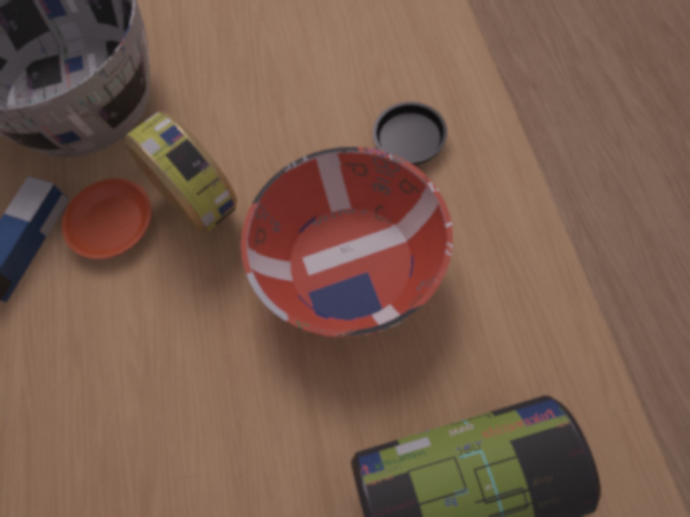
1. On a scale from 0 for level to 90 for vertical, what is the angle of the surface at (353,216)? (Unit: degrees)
1
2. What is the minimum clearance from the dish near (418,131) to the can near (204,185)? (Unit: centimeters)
11.4
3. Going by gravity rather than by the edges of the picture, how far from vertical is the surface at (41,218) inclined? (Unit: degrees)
1
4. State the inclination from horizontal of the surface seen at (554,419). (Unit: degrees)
29
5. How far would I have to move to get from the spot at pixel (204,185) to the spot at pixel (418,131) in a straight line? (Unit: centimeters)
17.8
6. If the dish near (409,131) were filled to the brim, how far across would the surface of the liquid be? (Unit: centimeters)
5.2
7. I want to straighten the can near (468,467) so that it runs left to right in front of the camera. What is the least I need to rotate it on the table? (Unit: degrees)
16
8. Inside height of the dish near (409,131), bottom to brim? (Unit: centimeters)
0.8
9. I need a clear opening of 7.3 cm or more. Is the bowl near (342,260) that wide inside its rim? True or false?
true
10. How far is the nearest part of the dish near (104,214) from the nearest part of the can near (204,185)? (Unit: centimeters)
0.8
